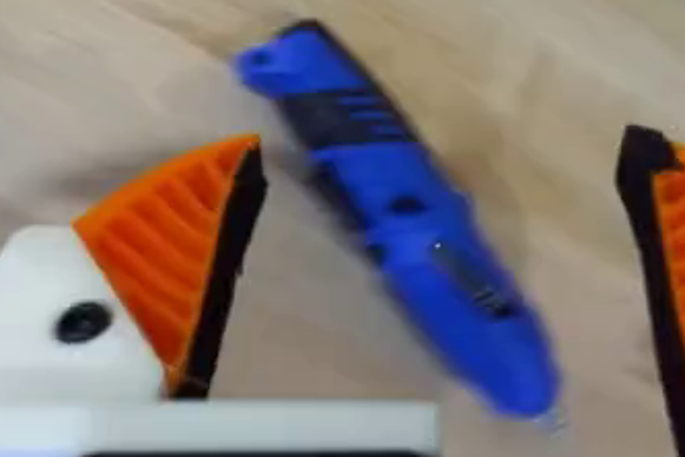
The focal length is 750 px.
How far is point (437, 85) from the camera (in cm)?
36.7
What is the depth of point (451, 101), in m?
0.370
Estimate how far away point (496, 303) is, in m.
0.320
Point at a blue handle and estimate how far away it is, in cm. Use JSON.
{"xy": [404, 208], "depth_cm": 31.7}
